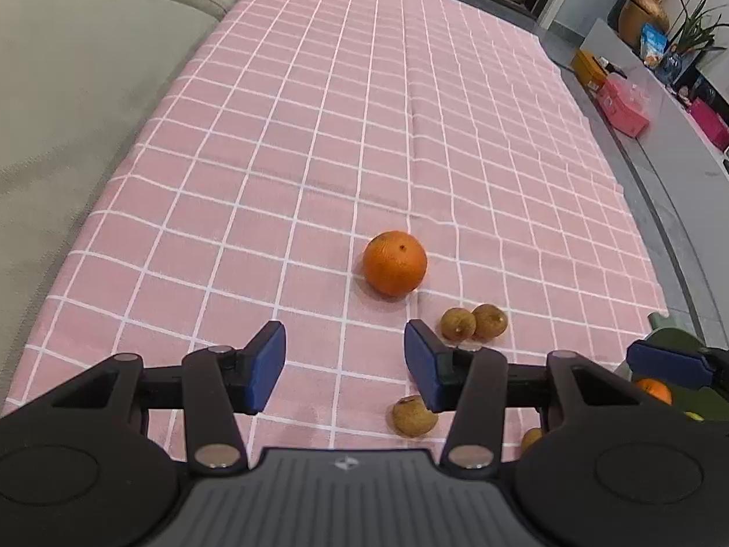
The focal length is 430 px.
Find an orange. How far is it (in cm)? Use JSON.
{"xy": [393, 257], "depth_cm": 29.2}
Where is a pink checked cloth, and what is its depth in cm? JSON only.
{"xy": [348, 106], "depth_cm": 45.1}
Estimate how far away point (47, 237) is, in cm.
26.9
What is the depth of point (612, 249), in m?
0.440
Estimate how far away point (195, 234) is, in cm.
29.7
